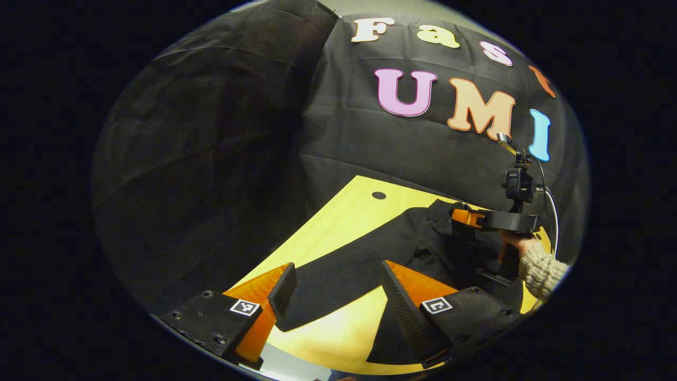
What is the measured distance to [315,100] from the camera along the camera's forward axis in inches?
31.67

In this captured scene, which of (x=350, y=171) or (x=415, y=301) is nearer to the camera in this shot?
(x=415, y=301)

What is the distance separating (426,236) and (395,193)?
0.240 m

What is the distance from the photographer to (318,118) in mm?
837

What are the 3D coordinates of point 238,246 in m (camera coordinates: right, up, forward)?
(-0.396, -0.246, 0.550)

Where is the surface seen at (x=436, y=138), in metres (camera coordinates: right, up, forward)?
(0.450, 0.279, 0.639)

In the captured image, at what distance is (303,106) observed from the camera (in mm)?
797

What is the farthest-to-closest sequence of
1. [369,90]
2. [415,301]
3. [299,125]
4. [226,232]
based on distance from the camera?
[299,125] > [369,90] > [226,232] > [415,301]

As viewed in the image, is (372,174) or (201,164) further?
(372,174)

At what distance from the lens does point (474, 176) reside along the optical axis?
0.595 m

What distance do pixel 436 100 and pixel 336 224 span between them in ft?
2.422

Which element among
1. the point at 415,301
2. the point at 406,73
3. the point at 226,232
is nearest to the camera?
the point at 415,301

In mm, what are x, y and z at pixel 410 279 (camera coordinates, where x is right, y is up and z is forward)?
(53, -71, 98)

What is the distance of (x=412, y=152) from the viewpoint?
0.724 m

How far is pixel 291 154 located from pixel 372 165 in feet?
1.404

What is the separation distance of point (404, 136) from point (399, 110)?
0.490ft

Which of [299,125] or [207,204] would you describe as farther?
[299,125]

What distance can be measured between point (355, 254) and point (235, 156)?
0.490 metres

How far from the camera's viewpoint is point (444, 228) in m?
0.406

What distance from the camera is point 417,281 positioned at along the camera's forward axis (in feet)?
0.306

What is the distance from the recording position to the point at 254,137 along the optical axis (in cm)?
52.9

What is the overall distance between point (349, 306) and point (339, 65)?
45.40 inches

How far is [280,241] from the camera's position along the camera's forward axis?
0.895 meters
